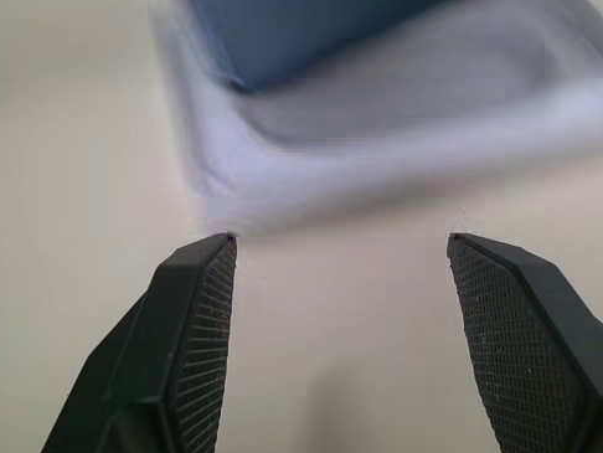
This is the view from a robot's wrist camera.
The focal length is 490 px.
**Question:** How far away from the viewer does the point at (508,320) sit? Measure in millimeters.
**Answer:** 76 mm from the camera.

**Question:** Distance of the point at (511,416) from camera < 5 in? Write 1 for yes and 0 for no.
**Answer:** 1

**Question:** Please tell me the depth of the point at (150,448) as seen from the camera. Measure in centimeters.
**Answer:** It's 6.0 cm away.

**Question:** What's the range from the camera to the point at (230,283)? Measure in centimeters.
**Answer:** 9.3 cm from the camera.

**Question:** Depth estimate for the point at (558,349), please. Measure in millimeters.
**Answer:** Maybe 62 mm.

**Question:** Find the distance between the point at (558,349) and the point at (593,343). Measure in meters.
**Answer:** They're about 0.005 m apart.

